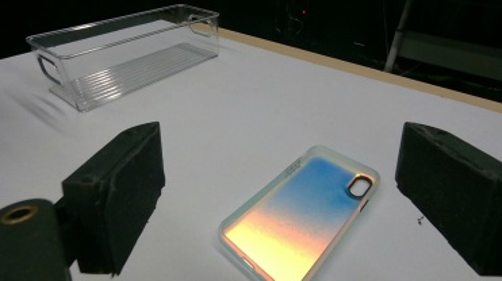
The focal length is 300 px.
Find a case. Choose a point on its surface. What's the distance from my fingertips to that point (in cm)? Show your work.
Where the fingertips would meet: pixel (277, 135), depth ≈ 11.2 cm
Case: pixel (302, 215), depth ≈ 24.4 cm
Ahead = object depth − fingertip depth = 24.4 − 11.2 = 13.2 cm
Right of the fingertips ≈ 3.2 cm
Down from the fingertips ≈ 7.4 cm
Distance = √(ahead² + right² + down²) = √(13.2² + 3.2² + 7.4²) = 15.5 cm
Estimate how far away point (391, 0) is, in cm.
173.4
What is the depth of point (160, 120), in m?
0.352
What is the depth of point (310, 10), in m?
2.017
